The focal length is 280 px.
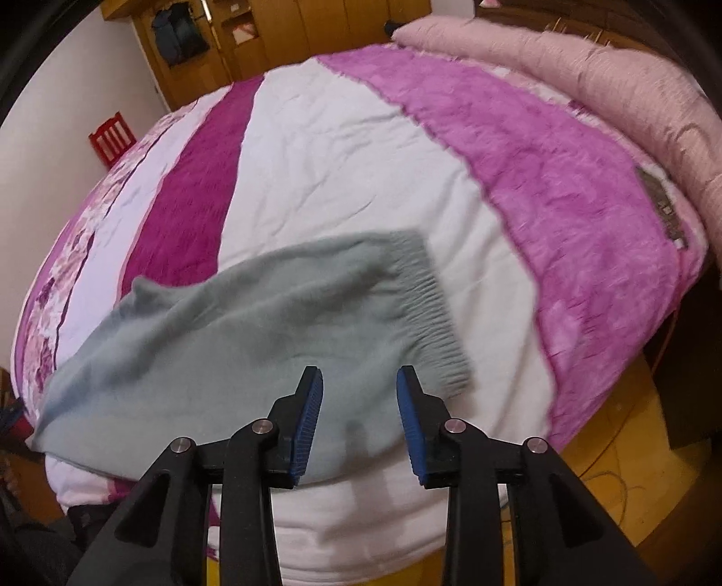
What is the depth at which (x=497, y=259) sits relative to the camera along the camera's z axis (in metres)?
0.214

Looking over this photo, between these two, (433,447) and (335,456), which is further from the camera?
(335,456)

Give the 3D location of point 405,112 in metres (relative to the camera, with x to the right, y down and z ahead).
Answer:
(0.073, -0.312, 0.375)

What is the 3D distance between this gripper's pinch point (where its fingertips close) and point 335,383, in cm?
5.2

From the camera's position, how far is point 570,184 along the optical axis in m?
0.246

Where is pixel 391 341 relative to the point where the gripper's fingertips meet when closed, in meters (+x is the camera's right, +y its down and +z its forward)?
(0.019, -0.011, 0.050)

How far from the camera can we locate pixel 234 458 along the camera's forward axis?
2.37 inches

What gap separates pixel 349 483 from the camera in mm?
143

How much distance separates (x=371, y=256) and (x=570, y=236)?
20.5cm

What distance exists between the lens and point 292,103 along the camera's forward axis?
49.9 centimetres

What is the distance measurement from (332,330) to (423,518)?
142mm

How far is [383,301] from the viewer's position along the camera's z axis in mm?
190

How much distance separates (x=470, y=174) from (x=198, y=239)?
31.6 cm

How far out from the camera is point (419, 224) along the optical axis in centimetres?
23.8

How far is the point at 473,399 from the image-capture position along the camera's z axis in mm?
167

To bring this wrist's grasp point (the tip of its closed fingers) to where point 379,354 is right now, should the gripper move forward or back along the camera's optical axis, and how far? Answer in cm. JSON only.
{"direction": "forward", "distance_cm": 4.9}

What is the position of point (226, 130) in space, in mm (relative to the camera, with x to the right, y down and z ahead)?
(-304, -389, 486)

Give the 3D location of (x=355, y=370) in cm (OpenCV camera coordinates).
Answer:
(-0.4, 4.4, 17.8)

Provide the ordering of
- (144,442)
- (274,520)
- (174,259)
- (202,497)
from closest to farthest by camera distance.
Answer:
(202,497) → (274,520) → (144,442) → (174,259)

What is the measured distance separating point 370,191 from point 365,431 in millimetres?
226

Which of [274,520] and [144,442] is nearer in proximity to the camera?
[274,520]

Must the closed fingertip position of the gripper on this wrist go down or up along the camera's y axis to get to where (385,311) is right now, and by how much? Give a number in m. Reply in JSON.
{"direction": "up", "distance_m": 0.031}

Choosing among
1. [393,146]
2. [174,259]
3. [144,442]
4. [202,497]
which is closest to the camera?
[202,497]

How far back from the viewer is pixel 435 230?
233mm

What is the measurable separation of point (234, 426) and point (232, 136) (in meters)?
0.540

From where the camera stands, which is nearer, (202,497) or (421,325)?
(202,497)

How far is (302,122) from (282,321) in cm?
39.5
